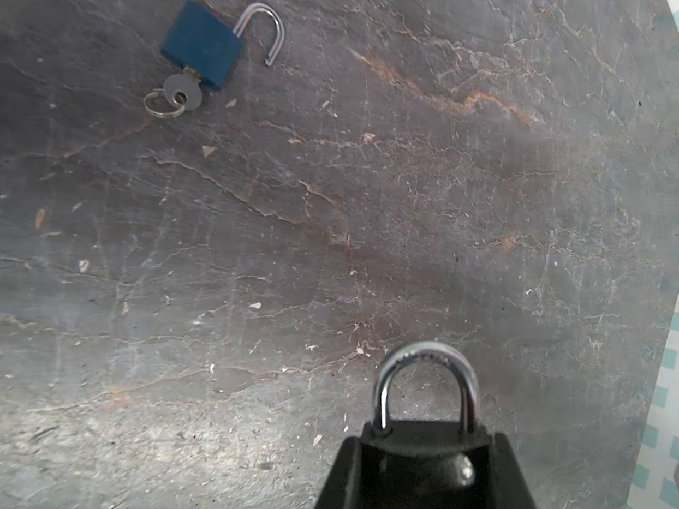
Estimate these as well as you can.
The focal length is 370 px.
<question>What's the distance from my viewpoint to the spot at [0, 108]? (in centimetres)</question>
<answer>around 16.5 centimetres</answer>
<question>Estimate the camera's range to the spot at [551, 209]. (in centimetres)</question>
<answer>around 31.4 centimetres</answer>
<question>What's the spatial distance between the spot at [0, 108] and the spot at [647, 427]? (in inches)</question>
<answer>around 29.9 inches</answer>
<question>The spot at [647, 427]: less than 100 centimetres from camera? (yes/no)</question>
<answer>yes</answer>
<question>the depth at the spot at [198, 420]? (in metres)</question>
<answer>around 0.204 metres</answer>
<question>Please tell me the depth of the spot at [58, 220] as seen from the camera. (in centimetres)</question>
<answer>around 17.4 centimetres</answer>
